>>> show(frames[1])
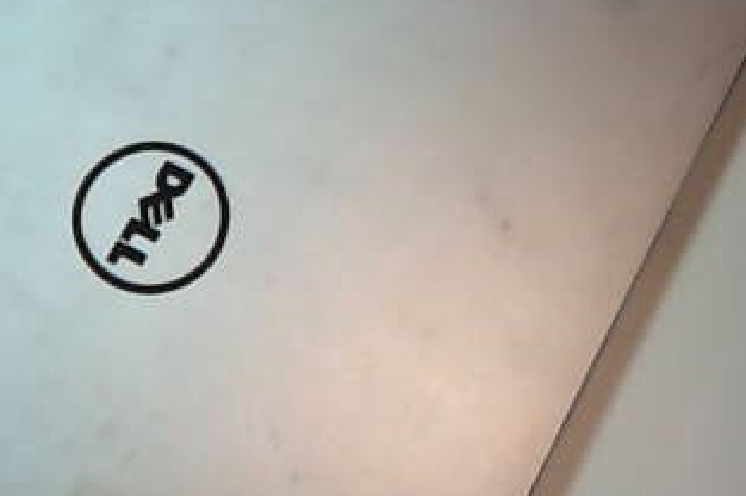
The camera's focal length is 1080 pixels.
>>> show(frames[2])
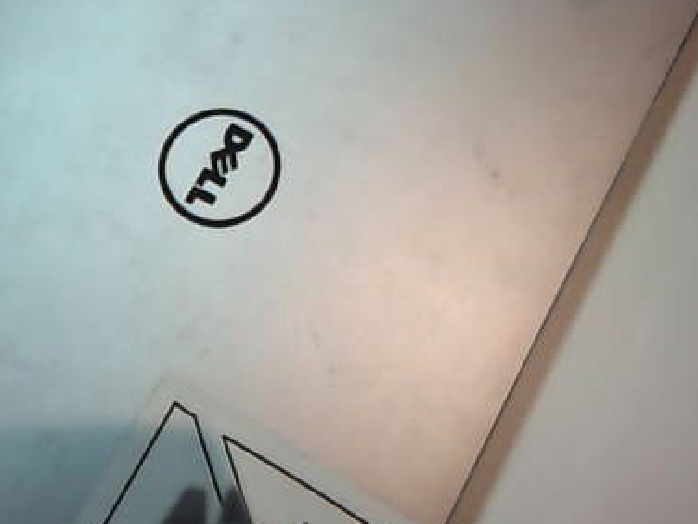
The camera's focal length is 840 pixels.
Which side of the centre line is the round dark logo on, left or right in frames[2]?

left

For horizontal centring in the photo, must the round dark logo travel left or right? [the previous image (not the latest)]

right

